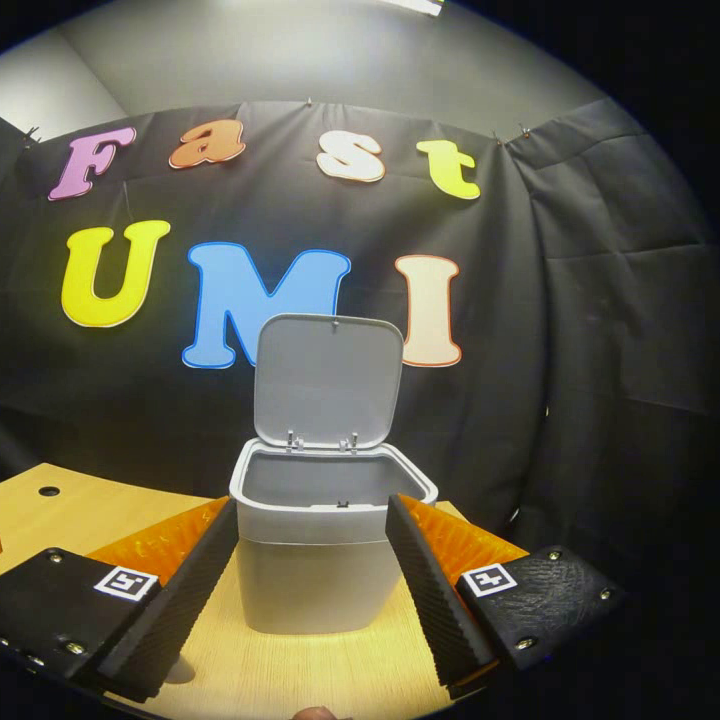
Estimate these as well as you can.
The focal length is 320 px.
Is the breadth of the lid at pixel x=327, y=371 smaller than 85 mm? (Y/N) N.
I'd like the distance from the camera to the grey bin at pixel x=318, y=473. 444 mm.
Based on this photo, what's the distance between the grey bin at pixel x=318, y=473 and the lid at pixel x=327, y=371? 172 mm.
